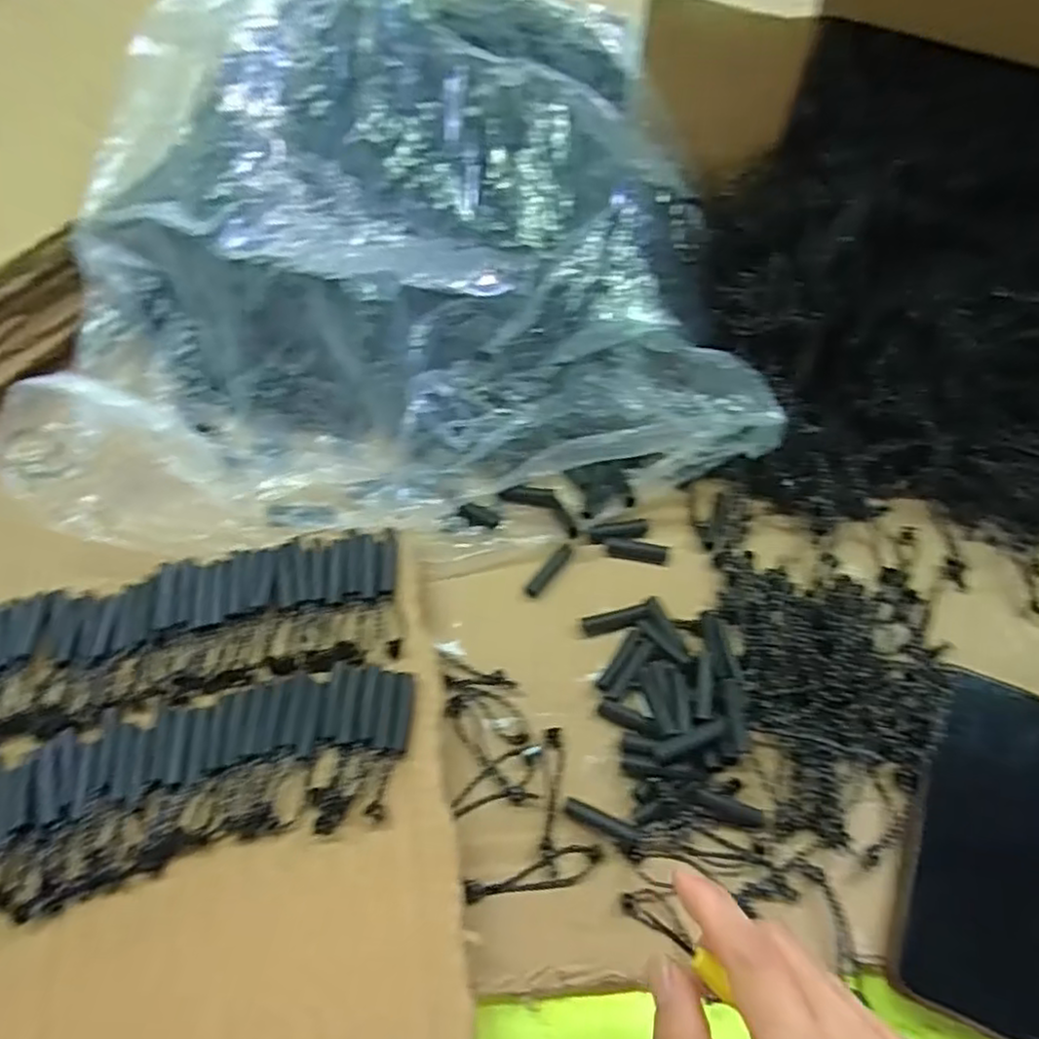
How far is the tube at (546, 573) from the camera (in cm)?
39.2
